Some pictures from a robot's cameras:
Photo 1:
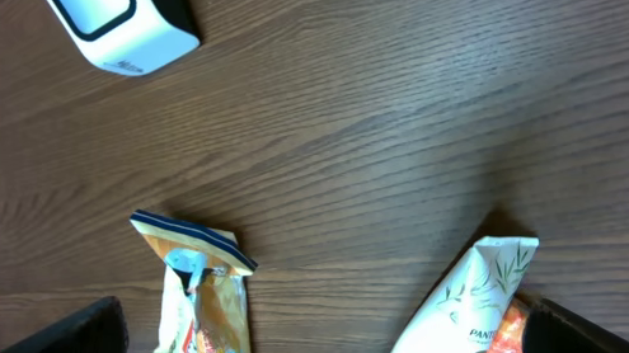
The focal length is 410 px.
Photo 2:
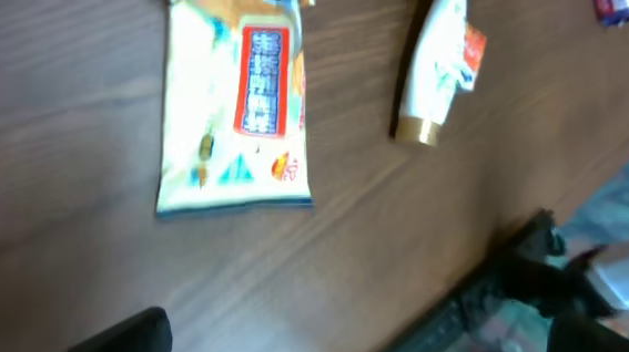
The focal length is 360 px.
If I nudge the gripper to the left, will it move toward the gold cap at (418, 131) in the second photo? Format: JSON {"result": false}
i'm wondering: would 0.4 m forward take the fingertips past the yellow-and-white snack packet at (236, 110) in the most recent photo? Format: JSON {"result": true}
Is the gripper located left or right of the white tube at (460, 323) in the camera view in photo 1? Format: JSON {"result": "left"}
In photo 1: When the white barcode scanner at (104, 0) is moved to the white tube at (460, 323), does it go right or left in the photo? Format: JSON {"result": "right"}
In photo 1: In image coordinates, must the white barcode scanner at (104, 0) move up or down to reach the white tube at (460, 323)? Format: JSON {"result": "down"}
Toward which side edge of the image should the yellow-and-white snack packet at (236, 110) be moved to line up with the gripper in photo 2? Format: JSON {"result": "right"}
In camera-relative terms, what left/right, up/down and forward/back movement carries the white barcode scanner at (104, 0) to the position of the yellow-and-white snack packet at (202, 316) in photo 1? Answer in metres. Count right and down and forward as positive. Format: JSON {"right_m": 0.066, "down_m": 0.260, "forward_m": 0.037}
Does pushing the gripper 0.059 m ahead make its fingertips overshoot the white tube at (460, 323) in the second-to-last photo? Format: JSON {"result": false}
